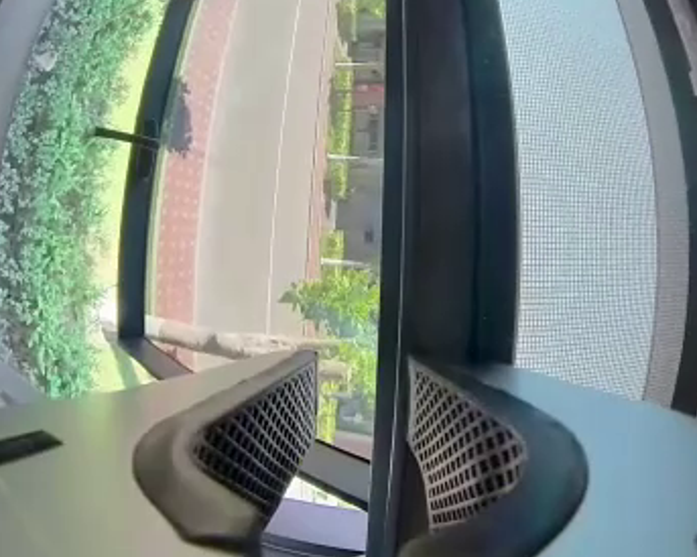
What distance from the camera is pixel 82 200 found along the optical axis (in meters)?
2.898

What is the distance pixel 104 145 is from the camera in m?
2.951

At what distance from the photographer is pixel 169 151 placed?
1.628 feet

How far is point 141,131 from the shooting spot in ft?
1.624

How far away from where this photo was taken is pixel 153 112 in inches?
19.52

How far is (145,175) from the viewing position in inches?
20.39

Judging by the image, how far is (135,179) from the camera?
1.676 ft

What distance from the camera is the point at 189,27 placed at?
488 millimetres

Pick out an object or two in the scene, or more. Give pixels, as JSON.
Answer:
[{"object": "bar", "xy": [395, 90]}]
